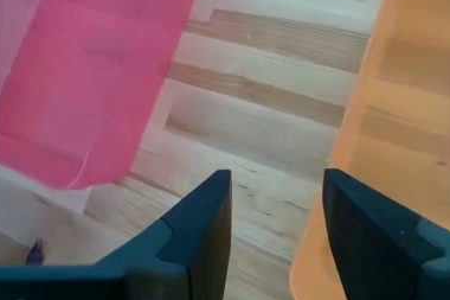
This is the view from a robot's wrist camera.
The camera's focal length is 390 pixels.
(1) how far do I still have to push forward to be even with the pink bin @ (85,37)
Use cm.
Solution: 27.2 centimeters.
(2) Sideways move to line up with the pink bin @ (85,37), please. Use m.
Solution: Left by 0.161 meters.
